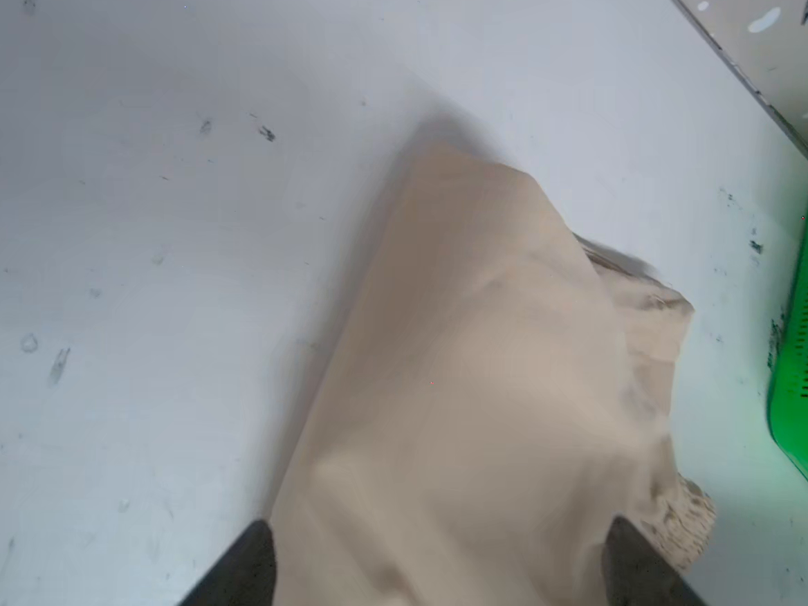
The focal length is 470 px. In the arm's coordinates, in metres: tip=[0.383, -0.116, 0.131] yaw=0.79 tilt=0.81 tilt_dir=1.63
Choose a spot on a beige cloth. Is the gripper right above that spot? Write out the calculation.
Beige cloth: pixel (458, 371)
Spot straight below the gripper: (264, 434)
Offset right in the image: about 0.058 m
Offset up in the image: about 0.024 m
Image right, in the arm's axes = (cos(yaw), sin(yaw)) = (cos(0.79), sin(0.79)) = (0.704, 0.710)
Image up, in the arm's axes = (-sin(yaw), cos(yaw)) = (-0.710, 0.704)
Move = offset right * image right + offset up * image up = 0.058 * (0.704, 0.710) + 0.024 * (-0.710, 0.704) = (0.024, 0.058) m
New position = tip + move = (0.383, -0.116) + (0.024, 0.058) = (0.407, -0.058) m
Distance to move = sqrt(0.024^2 + 0.058^2) = 0.063 m
Lined up (within 0.02 m)? 0.063 >= 0.02, so no
